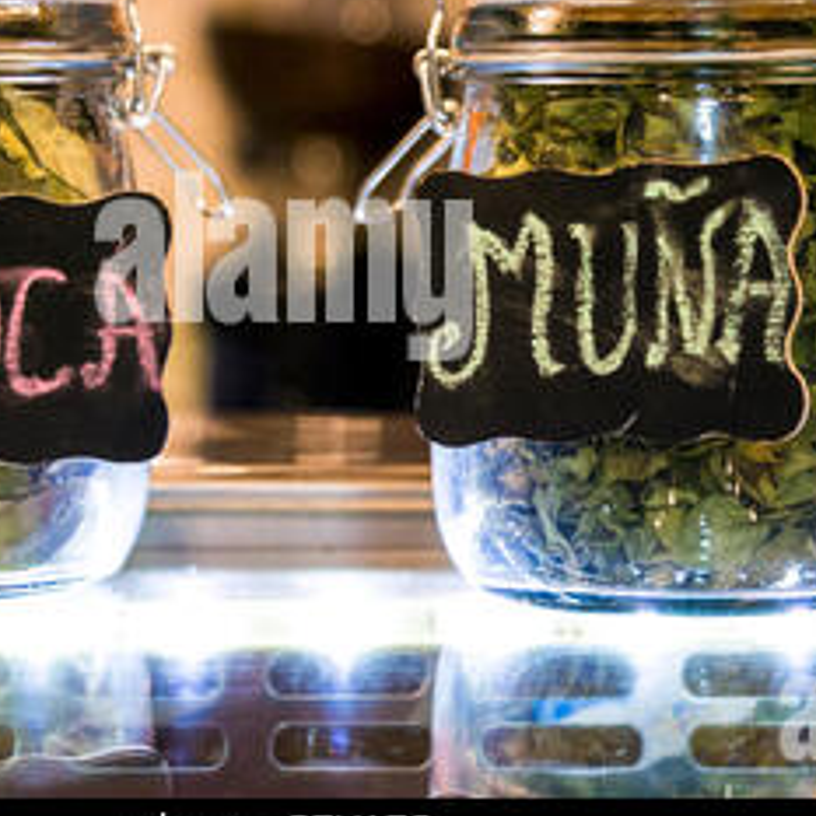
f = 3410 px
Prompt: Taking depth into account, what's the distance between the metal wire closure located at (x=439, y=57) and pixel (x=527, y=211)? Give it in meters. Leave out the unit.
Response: 0.062

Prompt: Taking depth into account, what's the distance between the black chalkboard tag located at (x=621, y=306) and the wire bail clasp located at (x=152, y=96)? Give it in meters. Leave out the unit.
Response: 0.125

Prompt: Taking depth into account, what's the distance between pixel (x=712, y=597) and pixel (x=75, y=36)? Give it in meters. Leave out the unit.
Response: 0.184

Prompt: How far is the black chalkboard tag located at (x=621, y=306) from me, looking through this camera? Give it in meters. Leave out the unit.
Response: 0.721

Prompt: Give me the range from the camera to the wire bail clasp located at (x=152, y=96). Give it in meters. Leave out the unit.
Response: 0.776

